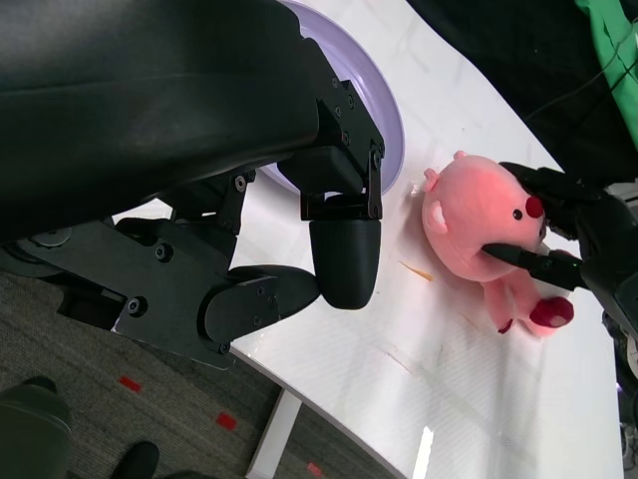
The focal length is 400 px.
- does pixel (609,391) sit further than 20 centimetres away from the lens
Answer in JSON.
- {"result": true}
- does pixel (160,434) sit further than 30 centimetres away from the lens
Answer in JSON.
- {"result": true}
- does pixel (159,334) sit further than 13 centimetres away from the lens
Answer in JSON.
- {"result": false}
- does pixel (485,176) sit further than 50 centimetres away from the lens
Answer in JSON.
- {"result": false}
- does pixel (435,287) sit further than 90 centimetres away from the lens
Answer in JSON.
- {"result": false}
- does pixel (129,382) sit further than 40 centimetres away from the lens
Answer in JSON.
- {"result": true}
